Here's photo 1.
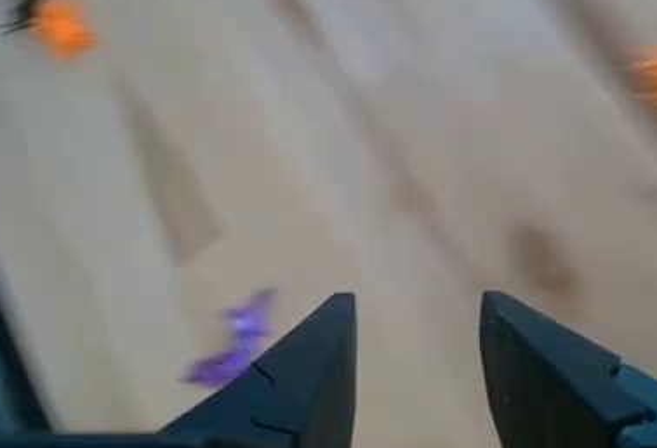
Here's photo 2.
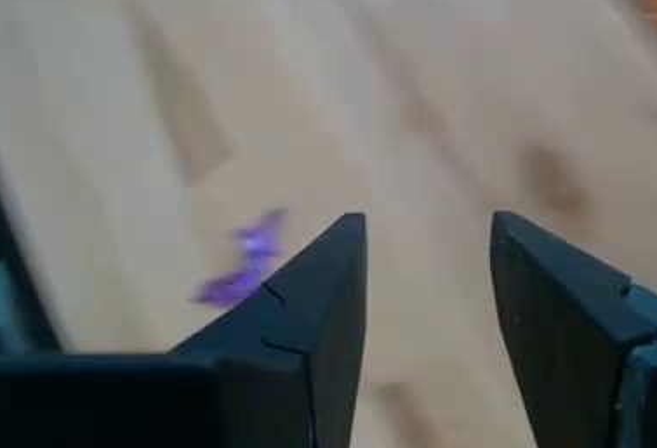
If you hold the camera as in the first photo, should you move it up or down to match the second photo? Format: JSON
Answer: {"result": "down"}
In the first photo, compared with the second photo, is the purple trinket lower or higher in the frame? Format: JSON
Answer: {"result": "lower"}
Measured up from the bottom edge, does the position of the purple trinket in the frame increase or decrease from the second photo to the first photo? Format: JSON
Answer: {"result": "decrease"}
